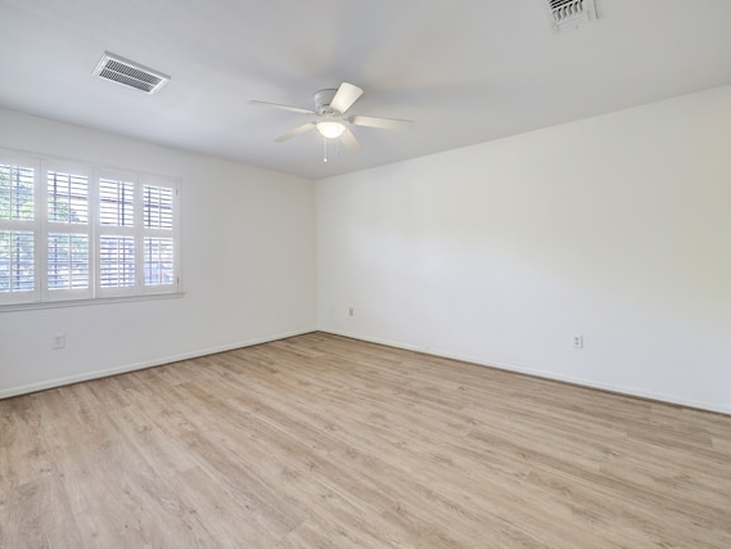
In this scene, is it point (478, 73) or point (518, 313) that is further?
point (518, 313)

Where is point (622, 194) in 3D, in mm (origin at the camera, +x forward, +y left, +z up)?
(2939, -2288, 707)

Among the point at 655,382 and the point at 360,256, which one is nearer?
the point at 655,382

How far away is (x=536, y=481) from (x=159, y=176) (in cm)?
451

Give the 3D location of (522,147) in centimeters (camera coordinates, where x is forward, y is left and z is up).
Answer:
(347, -165, 134)

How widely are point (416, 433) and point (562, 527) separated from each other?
99 centimetres

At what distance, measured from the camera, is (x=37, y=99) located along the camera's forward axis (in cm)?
272

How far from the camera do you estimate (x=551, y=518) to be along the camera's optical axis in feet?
5.11

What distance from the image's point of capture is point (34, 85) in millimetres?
2497

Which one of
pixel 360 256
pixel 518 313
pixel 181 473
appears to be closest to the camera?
pixel 181 473

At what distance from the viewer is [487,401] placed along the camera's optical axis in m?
2.86

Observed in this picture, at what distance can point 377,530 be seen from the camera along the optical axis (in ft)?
4.93

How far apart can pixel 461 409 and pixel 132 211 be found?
12.9ft

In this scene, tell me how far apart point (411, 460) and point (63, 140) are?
4.18 metres

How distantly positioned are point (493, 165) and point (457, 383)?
94.1 inches

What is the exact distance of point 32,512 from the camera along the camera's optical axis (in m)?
1.62

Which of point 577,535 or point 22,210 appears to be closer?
point 577,535

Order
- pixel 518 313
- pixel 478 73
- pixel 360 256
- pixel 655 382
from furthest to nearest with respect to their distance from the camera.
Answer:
1. pixel 360 256
2. pixel 518 313
3. pixel 655 382
4. pixel 478 73

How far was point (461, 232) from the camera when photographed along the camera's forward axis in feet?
13.0

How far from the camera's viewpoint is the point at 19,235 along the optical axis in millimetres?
2966

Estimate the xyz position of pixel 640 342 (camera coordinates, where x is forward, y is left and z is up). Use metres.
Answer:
(2.89, -2.41, -0.60)

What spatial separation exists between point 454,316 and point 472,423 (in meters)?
1.70

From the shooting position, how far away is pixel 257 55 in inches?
84.1
